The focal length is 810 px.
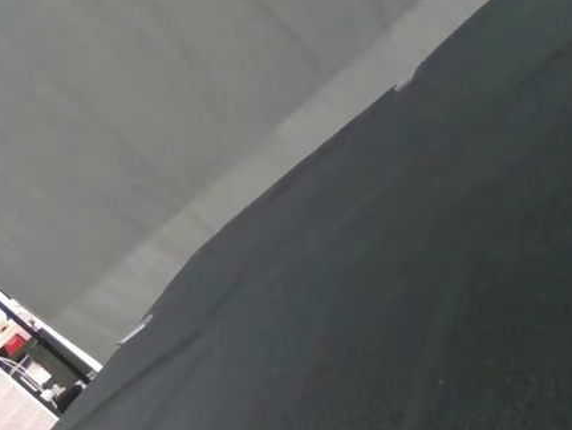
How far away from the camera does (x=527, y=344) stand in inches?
8.15

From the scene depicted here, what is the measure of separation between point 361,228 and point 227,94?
1548 mm

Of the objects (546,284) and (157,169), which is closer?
(546,284)

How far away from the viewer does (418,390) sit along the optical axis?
0.23m

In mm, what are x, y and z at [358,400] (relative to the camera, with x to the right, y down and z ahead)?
(24, 60, 262)

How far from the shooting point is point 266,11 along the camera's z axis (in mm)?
1825

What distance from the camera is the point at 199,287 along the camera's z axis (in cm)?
70.7

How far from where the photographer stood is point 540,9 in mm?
518

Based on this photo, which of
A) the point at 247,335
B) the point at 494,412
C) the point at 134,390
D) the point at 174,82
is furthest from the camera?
the point at 174,82

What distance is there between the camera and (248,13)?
6.012ft

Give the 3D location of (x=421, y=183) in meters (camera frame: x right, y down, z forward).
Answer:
(0.070, -0.016, 0.413)

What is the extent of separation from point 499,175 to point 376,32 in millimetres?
1583

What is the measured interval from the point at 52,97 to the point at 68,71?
0.09 m

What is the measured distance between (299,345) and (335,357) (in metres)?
0.05

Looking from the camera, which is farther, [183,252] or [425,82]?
[183,252]

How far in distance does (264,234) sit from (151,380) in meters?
0.17

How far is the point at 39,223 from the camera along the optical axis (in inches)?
85.58

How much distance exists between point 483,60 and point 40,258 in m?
1.88

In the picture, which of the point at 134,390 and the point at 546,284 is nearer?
the point at 546,284

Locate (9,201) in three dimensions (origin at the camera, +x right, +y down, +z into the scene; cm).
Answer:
(-70.3, -3.5, 213.8)

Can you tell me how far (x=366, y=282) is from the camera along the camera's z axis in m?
0.35

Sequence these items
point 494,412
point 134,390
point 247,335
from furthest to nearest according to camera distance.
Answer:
point 134,390 → point 247,335 → point 494,412

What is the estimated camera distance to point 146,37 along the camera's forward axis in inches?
73.52
